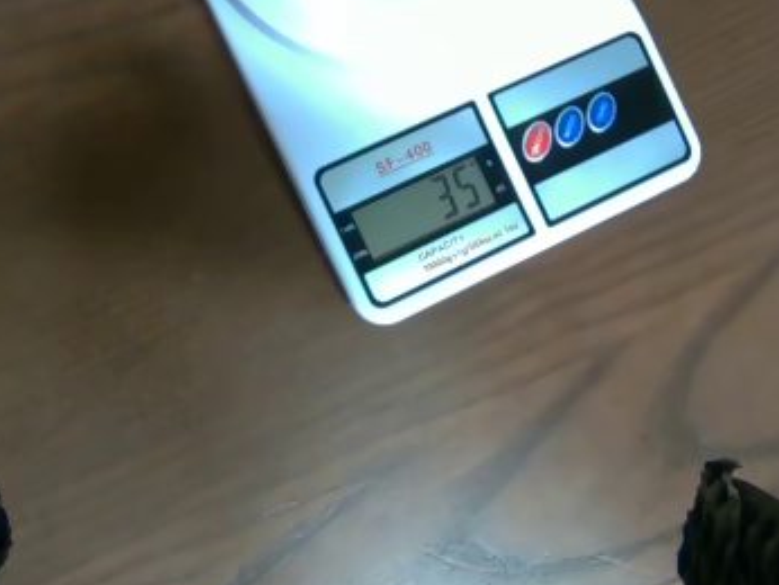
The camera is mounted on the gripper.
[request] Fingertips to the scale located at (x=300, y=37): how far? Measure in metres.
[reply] The scale located at (x=300, y=37) is 0.204 m away.
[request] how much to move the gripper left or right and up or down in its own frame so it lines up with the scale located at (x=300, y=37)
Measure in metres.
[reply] Move 0.018 m left and 0.028 m up.
